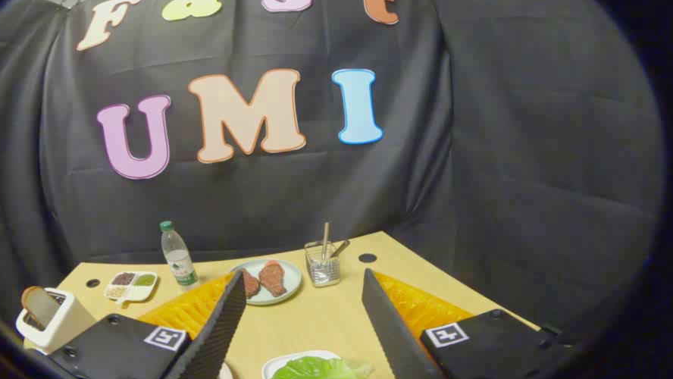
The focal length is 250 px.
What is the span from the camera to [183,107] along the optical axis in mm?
631

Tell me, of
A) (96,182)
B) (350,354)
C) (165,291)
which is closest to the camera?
(350,354)

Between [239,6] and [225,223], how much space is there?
0.88m

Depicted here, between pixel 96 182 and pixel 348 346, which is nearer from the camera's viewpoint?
pixel 348 346

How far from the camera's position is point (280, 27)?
65.0 centimetres

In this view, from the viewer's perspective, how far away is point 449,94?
2.802ft

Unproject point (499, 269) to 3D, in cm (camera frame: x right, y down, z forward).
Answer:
(61.3, 34.3, 73.7)

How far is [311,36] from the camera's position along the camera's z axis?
0.69 metres

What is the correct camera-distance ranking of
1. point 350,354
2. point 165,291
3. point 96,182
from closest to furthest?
point 350,354 → point 165,291 → point 96,182

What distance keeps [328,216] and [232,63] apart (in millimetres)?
687

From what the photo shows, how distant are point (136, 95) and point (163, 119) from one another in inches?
5.86

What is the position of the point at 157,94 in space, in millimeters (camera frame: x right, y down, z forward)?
(-563, -346, 584)

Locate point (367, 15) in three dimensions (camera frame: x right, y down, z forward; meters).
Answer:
(0.145, -0.754, 0.722)

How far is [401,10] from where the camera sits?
741 millimetres

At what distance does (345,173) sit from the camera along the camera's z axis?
0.87 meters

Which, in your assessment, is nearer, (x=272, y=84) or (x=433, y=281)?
(x=433, y=281)

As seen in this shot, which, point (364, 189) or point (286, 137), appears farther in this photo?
point (364, 189)

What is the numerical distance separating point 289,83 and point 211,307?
2.564ft

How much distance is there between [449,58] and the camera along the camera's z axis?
2.637ft

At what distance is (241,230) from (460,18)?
126.7 centimetres

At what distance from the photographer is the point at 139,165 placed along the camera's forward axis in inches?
24.65

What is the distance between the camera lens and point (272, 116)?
2.404ft

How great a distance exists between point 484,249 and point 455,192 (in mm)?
285
